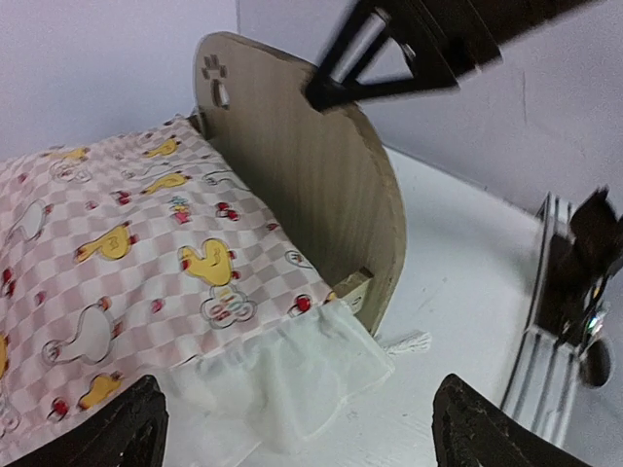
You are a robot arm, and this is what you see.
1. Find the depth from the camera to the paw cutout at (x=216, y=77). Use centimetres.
Around 32.4cm.
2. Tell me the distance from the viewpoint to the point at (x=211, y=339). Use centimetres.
It's 20.2cm away.
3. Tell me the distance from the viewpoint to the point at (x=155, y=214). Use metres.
0.255m or so.
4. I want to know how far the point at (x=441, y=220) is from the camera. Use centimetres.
It's roughly 47.9cm from the lens.
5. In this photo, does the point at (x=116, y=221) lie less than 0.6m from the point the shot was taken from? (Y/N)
Y
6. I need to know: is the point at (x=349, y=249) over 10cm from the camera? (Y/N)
Y
